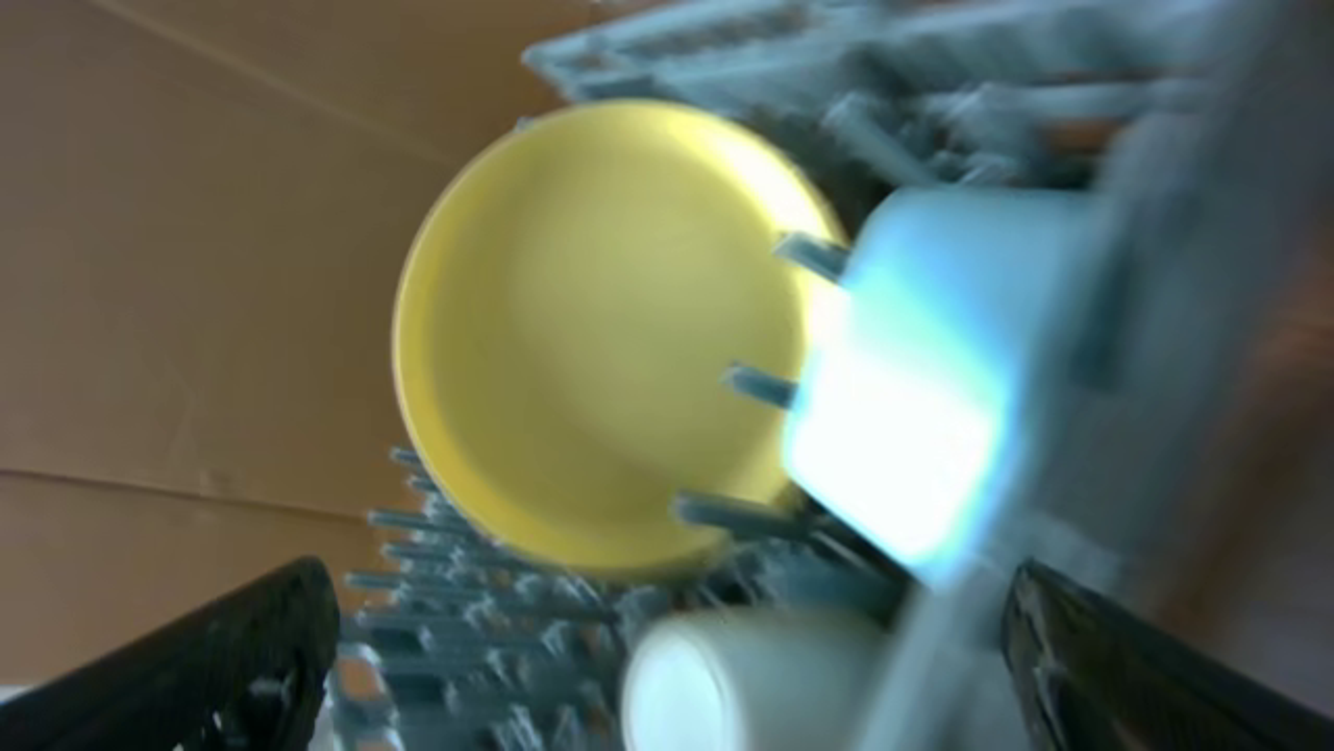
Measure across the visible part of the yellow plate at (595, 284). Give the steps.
Real size ≈ 19.0 cm
Edges: (554, 561), (655, 103)
Size in the image = √((655 − 554)² + (561 − 103)²) = 469 px
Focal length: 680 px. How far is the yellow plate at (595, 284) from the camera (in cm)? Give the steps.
Depth = focal length × real size ÷ size in the image = 680 × 19.0 ÷ 469 = 27.5 cm
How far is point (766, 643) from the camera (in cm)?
20.4
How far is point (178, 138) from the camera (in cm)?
56.4
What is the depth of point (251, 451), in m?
0.659
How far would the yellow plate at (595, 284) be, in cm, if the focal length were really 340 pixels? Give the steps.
Depth = focal length × real size ÷ size in the image = 340 × 19.0 ÷ 469 = 13.8 cm
